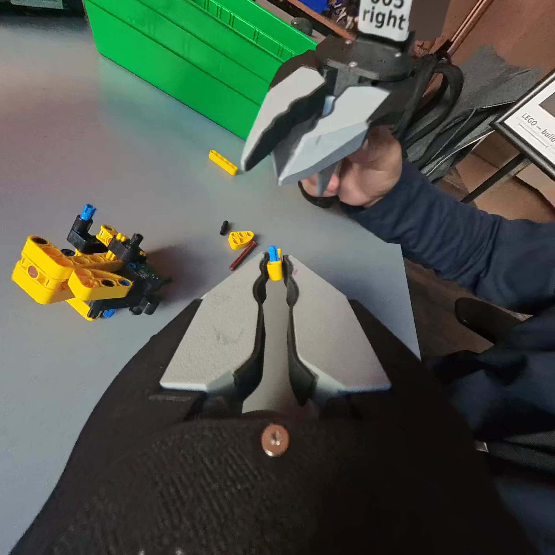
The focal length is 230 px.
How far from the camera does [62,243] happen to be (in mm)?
161

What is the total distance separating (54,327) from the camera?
0.440 ft

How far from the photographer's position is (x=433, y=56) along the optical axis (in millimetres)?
837

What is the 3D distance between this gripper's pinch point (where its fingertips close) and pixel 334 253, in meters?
0.132

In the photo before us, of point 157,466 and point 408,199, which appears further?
point 408,199

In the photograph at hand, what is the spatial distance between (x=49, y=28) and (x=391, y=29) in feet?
1.387

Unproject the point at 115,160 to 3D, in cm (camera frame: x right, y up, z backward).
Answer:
(-15.3, 11.0, -22.0)

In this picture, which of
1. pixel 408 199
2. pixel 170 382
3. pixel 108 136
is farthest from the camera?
pixel 408 199

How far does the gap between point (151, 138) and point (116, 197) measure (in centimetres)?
10.4

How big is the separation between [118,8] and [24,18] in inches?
5.56

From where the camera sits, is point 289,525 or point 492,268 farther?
point 492,268

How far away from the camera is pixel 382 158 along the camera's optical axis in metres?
0.212

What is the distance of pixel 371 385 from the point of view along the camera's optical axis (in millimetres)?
65

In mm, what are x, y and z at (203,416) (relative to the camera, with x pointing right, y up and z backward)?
(-18, -34, -58)

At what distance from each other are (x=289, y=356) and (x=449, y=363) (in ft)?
1.222

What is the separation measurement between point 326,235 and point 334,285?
7.1 centimetres

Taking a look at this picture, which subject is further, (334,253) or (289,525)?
(334,253)

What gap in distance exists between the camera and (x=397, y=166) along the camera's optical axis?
0.745ft

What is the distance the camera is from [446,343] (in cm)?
139.8

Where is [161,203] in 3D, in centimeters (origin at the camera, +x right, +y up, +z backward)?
(-10.6, 6.7, -21.3)

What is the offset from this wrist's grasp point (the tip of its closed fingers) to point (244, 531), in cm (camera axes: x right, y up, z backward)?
(-0.5, -5.7, 11.4)

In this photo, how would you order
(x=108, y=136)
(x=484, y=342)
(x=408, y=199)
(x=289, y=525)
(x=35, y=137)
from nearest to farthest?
(x=289, y=525) → (x=35, y=137) → (x=108, y=136) → (x=408, y=199) → (x=484, y=342)

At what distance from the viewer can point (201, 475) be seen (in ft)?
0.147

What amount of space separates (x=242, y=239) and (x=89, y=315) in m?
0.128

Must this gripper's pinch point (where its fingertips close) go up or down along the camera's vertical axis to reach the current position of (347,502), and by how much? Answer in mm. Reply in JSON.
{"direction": "down", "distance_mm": 55}

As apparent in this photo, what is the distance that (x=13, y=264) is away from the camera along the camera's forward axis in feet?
0.470

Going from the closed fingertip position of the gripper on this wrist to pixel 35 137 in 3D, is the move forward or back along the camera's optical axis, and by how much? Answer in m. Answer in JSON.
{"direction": "forward", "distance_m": 0.048}
